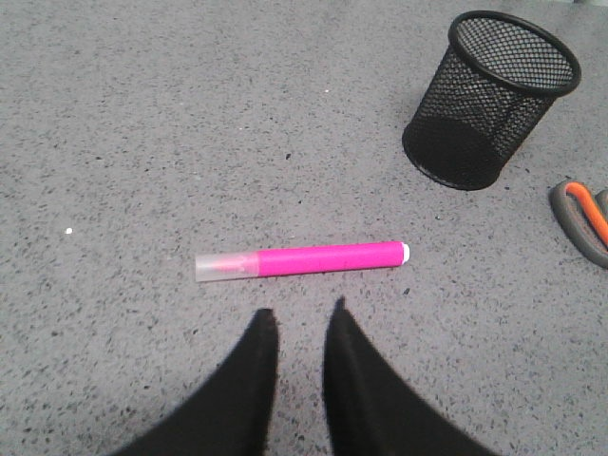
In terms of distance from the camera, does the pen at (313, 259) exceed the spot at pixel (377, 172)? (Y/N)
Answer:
N
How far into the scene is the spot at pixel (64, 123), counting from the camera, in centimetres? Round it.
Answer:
32 cm
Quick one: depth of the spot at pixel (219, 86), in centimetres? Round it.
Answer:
38 cm
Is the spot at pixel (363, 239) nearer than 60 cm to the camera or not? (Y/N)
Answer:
Y
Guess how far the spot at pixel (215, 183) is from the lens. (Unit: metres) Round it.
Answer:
0.31 m
